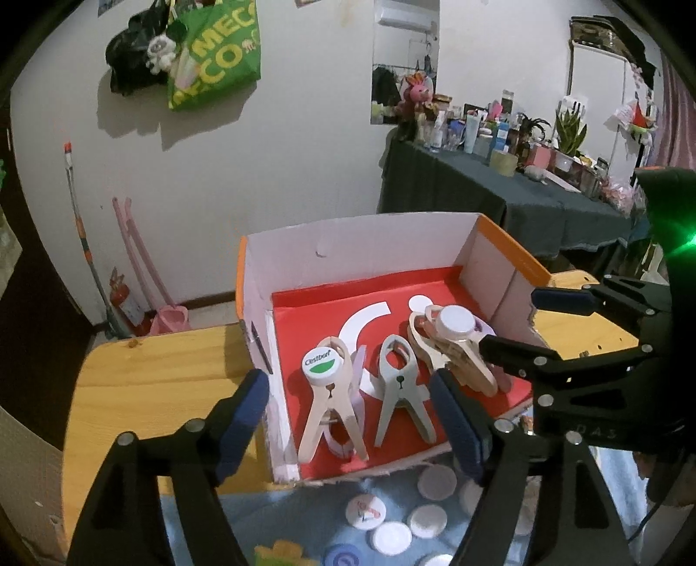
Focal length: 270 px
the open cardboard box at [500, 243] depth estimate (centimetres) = 26.7
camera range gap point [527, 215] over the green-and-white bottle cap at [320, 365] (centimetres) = 33.4
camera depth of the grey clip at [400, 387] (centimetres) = 22.6
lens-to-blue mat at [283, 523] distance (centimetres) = 15.5
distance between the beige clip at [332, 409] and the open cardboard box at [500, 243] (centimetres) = 25.0
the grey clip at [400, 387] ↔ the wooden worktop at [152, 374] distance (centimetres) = 28.2
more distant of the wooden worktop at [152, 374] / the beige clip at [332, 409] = wooden worktop
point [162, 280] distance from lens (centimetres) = 108.7
